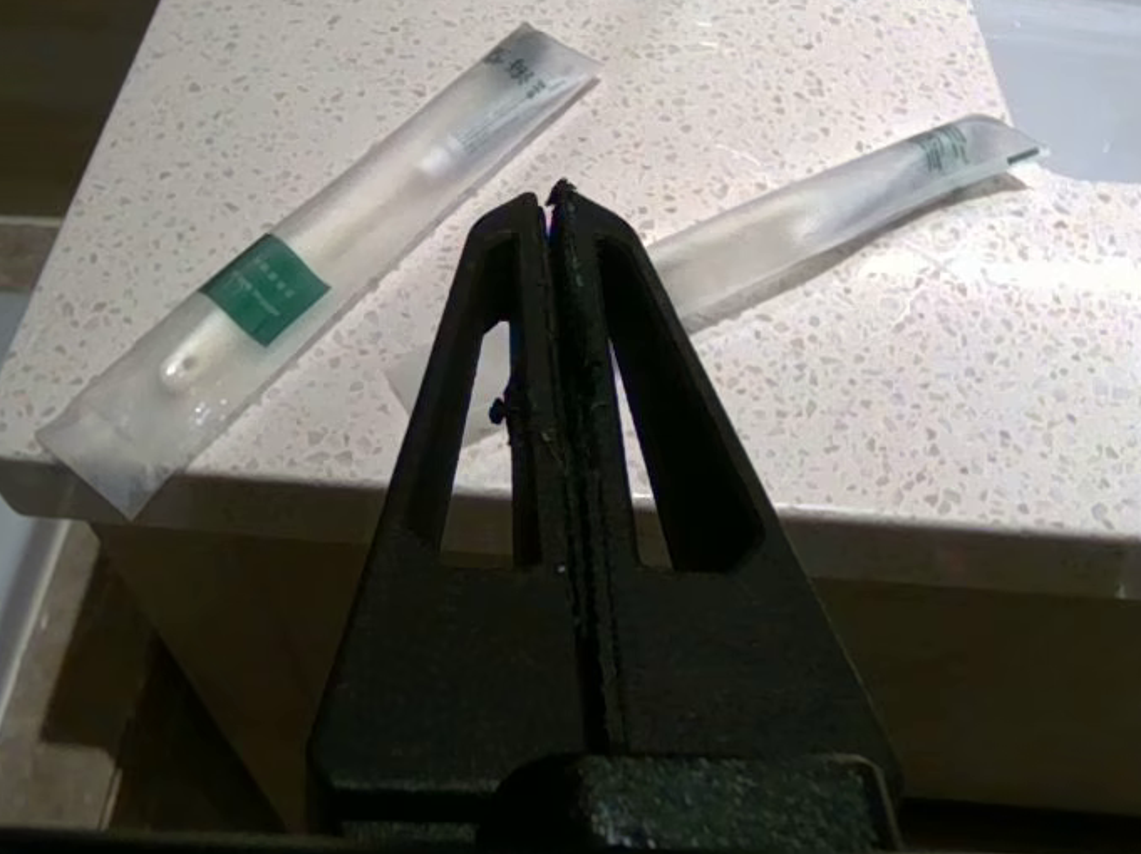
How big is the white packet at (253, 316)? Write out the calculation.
True size ≈ 20.9 cm
Endpoints: (83, 477), (549, 37)
Size in pixels = √((549 − 83)² + (477 − 37)²) = 641 px
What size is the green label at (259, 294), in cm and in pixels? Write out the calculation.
True size ≈ 2.6 cm
Endpoints: (233, 319), (297, 258)
Size in pixels = √((297 − 233)² + (319 − 258)²) = 88 px
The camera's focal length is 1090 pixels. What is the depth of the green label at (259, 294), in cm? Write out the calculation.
Distance from the camera = focal length × true size / size in pixels = 1090 × 2.6 / 88 = 32.2 cm
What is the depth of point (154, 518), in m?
0.317
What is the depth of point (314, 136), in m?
0.374
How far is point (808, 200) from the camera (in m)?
0.332
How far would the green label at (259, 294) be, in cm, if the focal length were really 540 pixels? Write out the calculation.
Distance from the camera = focal length × true size / size in pixels = 540 × 2.6 / 88 = 16.0 cm
